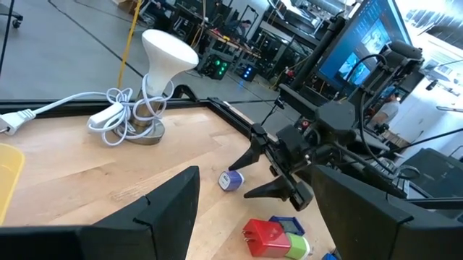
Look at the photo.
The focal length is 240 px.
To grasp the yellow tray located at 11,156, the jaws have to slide left.
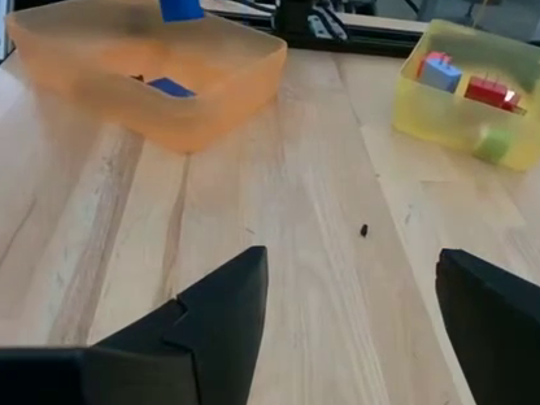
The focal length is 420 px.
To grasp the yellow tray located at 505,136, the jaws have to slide right.
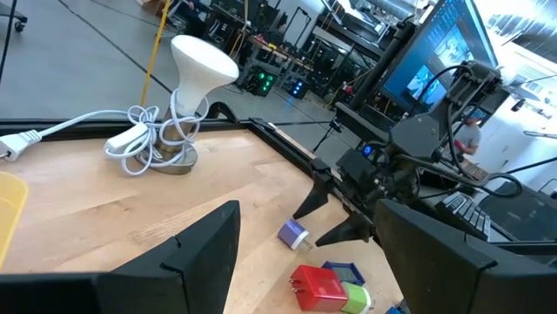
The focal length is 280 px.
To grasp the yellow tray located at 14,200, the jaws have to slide left.
